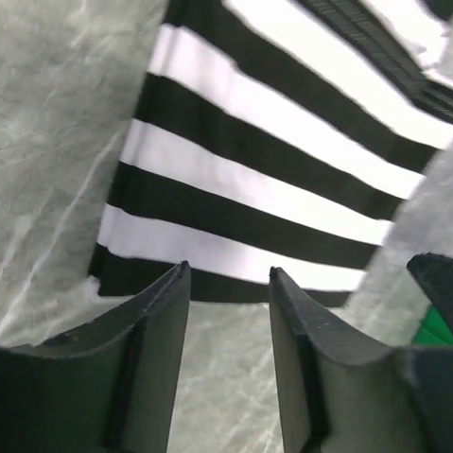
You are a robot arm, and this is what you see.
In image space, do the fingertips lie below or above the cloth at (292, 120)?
below
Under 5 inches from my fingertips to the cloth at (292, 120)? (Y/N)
Y
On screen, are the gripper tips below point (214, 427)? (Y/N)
N
